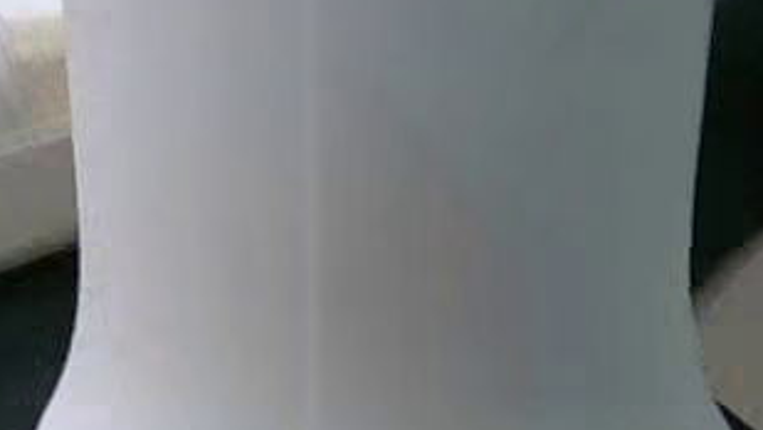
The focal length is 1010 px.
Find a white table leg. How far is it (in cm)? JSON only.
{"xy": [381, 268], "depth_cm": 5.6}
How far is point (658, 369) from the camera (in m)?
0.061
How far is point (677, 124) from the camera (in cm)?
6.4
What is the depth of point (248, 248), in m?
0.057
